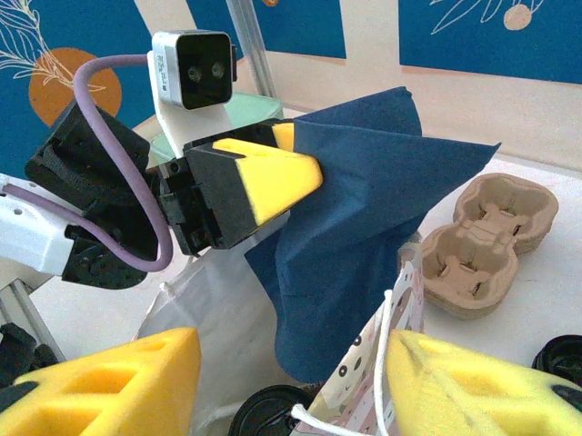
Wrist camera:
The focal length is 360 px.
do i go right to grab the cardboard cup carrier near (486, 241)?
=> yep
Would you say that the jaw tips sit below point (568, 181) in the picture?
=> Yep.
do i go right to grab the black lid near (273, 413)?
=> nope
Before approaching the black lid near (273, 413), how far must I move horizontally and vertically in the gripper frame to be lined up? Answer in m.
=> To center the black lid near (273, 413) on the tool axis, the gripper moves 0.016 metres to the left and 0.207 metres down.
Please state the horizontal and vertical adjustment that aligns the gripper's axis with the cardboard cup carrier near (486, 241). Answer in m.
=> Move the gripper 0.234 metres to the right and 0.145 metres down.
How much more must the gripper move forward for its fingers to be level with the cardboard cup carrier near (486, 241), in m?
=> 0.304 metres or so.
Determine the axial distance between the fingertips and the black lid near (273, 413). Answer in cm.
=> 12.2 centimetres ahead.
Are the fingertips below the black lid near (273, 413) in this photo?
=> Nope.
